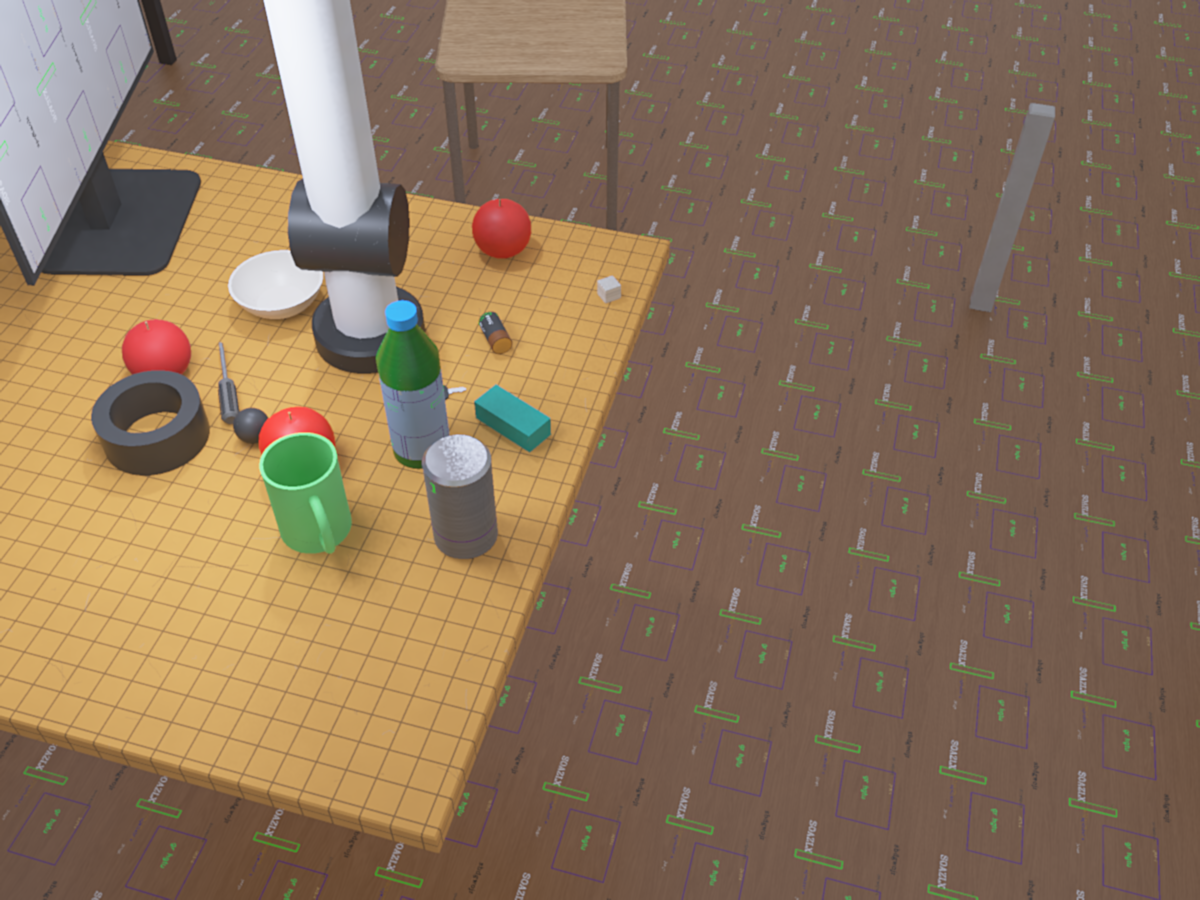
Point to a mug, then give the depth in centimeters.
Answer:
[309, 504], 116.2 centimeters

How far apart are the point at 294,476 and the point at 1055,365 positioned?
2047 millimetres

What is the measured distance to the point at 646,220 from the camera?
10.168 feet

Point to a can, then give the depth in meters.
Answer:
(461, 496), 1.135 meters

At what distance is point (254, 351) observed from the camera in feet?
4.65

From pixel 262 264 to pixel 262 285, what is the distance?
26mm

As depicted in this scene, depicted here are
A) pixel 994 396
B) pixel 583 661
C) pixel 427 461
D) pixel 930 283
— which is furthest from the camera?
pixel 930 283

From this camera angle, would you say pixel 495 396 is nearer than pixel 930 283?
Yes

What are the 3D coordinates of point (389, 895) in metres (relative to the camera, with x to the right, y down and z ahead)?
(-0.336, 0.712, 1.912)

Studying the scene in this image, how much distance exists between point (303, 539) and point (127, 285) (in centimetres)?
51.2

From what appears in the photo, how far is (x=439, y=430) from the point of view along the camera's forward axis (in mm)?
1268

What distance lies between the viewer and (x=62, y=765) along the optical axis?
206.0 cm

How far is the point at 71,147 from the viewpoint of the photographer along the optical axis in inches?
55.92

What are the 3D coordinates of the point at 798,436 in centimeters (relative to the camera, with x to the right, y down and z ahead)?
(43.0, -2.9, 258.9)

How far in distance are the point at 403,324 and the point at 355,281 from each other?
0.19m

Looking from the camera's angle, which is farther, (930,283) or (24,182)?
(930,283)

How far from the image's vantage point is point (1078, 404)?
2.66 m

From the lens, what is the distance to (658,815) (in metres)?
2.00

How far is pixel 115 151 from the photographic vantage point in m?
1.69
